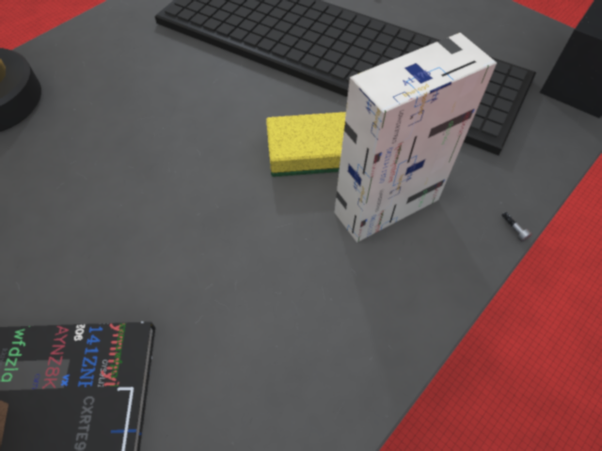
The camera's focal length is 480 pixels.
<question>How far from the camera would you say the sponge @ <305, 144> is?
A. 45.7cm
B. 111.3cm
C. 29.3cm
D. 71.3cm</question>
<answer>A.</answer>
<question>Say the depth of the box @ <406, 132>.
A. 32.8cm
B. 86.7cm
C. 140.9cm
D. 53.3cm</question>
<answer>A.</answer>
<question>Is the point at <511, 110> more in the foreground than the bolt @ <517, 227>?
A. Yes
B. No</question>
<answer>B.</answer>
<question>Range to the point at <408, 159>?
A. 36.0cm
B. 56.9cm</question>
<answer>A.</answer>
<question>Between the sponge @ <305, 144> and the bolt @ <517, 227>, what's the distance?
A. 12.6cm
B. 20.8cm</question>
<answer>B.</answer>
